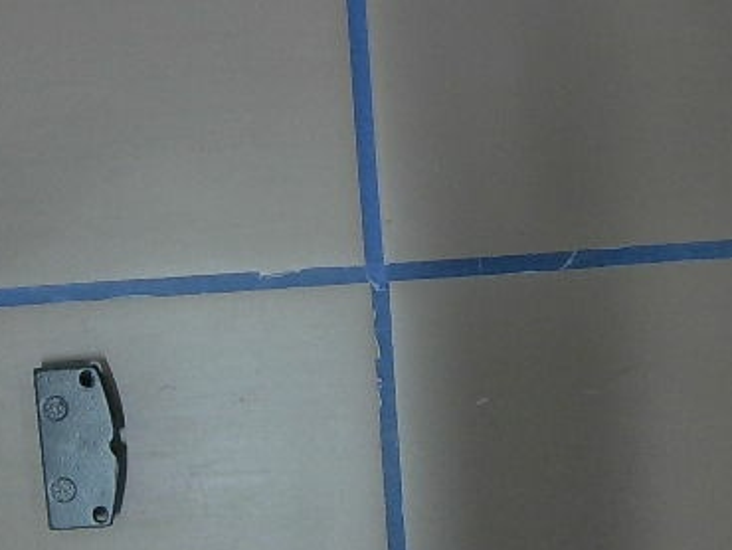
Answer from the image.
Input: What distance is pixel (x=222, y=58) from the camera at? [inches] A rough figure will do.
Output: 19 inches
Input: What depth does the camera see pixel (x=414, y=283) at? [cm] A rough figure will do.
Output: 49 centimetres
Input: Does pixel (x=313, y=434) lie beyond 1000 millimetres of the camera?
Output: No
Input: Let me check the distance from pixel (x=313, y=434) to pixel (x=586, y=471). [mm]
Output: 152 millimetres
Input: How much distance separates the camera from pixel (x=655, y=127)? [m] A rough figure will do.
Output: 0.48 metres
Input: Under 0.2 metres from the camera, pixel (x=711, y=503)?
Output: No
